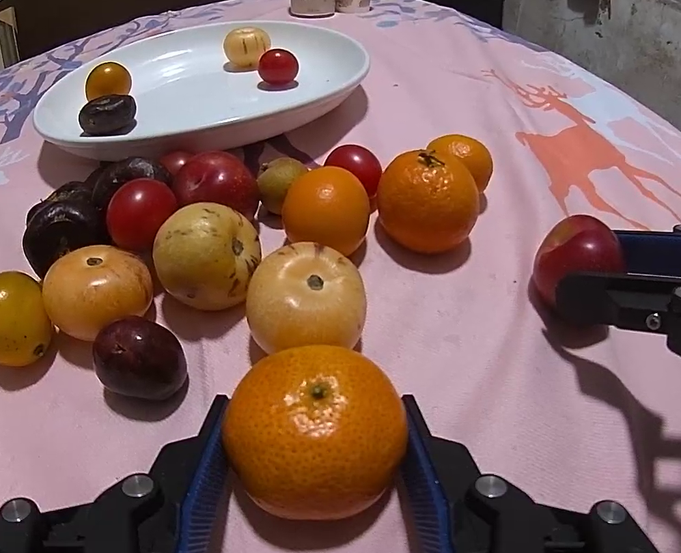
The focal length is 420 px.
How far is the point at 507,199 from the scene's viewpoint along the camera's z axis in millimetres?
214

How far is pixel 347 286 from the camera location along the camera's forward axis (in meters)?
0.135

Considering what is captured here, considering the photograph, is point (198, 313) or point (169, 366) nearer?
point (169, 366)

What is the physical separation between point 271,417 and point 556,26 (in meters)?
1.879

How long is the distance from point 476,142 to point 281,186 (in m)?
0.102

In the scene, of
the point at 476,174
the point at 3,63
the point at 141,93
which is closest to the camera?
the point at 476,174

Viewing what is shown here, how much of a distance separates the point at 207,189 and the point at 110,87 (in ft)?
0.629

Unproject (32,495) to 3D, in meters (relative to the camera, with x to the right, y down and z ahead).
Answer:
(-0.102, 0.072, 0.097)

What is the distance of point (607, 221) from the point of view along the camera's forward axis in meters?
0.212

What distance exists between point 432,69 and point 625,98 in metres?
0.235

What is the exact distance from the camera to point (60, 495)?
0.328 feet

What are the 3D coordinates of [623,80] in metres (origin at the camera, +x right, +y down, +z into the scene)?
(1.057, -0.738, 1.172)

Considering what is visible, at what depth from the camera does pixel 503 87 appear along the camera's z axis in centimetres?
31.6

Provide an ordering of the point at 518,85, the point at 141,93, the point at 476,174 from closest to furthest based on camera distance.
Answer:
the point at 476,174, the point at 141,93, the point at 518,85

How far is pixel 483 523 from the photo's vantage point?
67 millimetres

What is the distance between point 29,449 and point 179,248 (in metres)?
0.093

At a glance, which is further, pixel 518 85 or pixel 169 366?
pixel 518 85

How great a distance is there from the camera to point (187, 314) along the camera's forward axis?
0.508ft

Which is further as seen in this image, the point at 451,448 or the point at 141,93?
the point at 141,93

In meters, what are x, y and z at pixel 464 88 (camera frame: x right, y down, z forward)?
(0.107, -0.161, 0.322)

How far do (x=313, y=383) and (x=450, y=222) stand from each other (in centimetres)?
9.8

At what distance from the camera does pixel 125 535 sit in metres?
0.056

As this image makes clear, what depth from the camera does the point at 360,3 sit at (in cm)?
54.7
